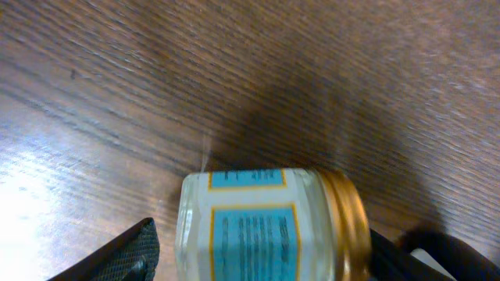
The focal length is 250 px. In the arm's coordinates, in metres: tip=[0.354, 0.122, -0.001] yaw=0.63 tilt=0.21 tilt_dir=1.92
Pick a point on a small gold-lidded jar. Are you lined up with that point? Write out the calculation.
Small gold-lidded jar: pixel (273, 222)
Where the gripper would land: (247, 216)
Error right in the image ≈ 0.006 m
Error up in the image ≈ 0.017 m (measured in the arm's xy plane; from this camera angle, the point appears below the landing spot)
Image right, in the arm's axes = (cos(yaw), sin(yaw)) = (cos(0.63), sin(0.63)) = (0.808, 0.589)
Image up, in the arm's axes = (-sin(yaw), cos(yaw)) = (-0.589, 0.808)
Move = error right × image right + error up × image up = 0.006 × (0.808, 0.589) + 0.017 × (-0.589, 0.808) = (-0.005, 0.017) m
Target = tip + move = (0.354, 0.122) + (-0.005, 0.017) = (0.349, 0.139) m
Length of the move = √((-0.005)² + 0.017²) = 0.018 m
Lined up (within 0.02 m)? 0.018 < 0.02, so yes
